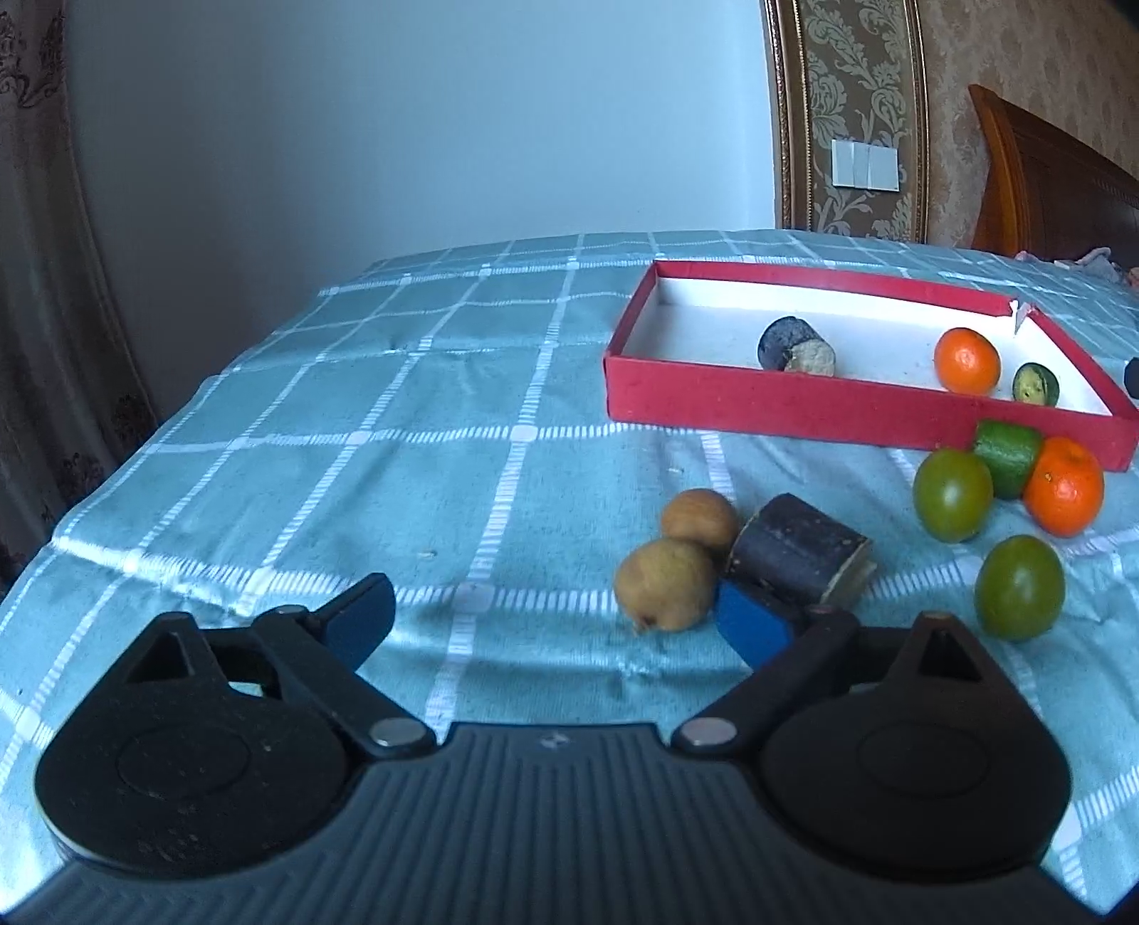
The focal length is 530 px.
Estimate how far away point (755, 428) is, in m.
0.234
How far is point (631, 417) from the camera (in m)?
0.251
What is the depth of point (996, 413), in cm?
17.9
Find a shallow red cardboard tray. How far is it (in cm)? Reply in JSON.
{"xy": [682, 364], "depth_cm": 22.4}
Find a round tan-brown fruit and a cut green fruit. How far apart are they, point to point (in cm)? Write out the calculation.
Round tan-brown fruit: pixel (666, 583), depth ≈ 14.3 cm
Cut green fruit: pixel (1006, 447), depth ≈ 16.4 cm
Offset across the image ≈ 16.3 cm
Depth offset = 16.4 − 14.3 = 2.1 cm
Total distance = √(offset across the image² + depth offset²) = √(16.3² + 2.1²) = 16.4 cm
